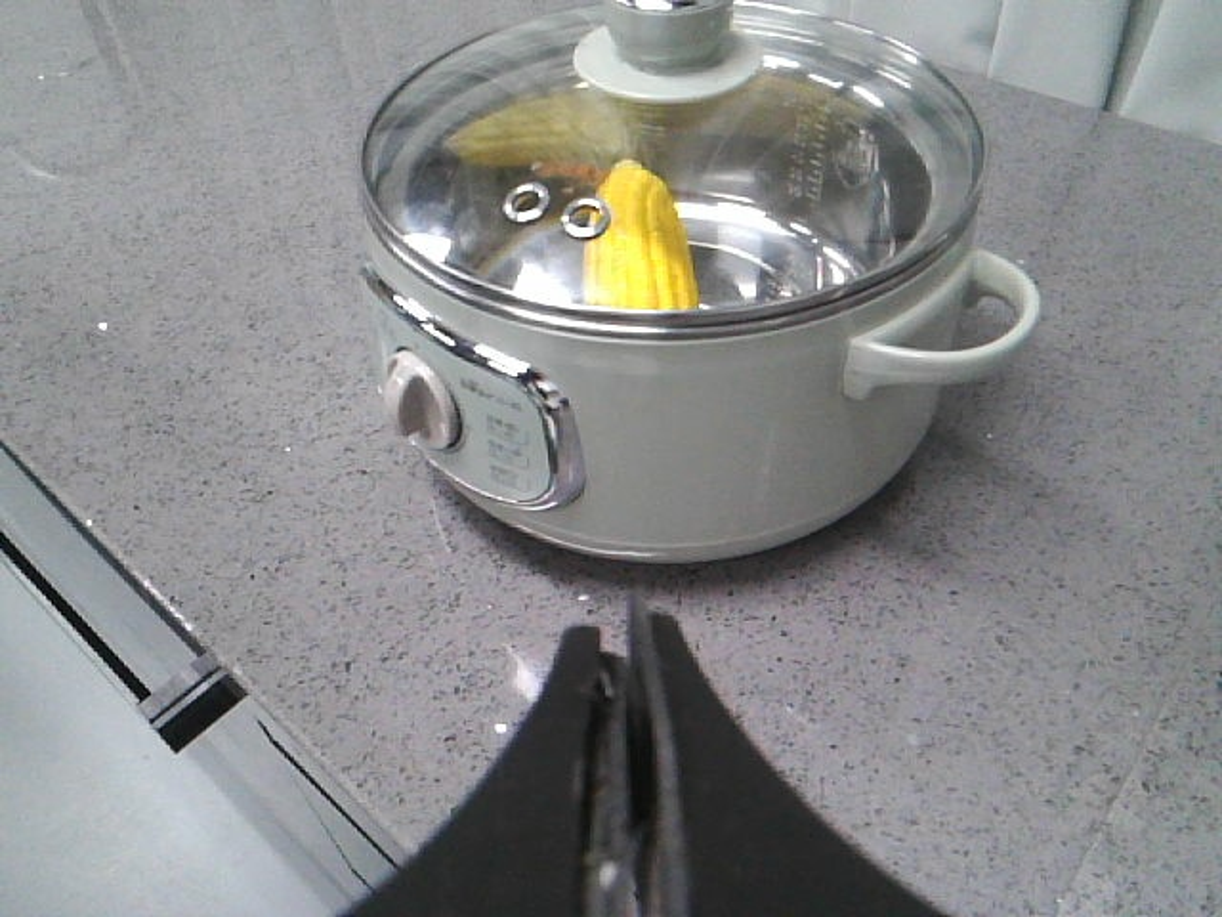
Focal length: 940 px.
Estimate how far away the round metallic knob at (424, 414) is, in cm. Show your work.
Real size ~ 3.7 cm
Endpoints: (395, 356), (441, 448)
Size in pixels = sqrt((441 - 395)**2 + (448 - 356)**2) = 103 px
Distance from the camera = focal length * real size / size in pixels = 940 * 3.7 / 103 = 33.8 cm
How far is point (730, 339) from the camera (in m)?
0.289
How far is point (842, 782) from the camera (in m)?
0.325
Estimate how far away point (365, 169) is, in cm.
36.2
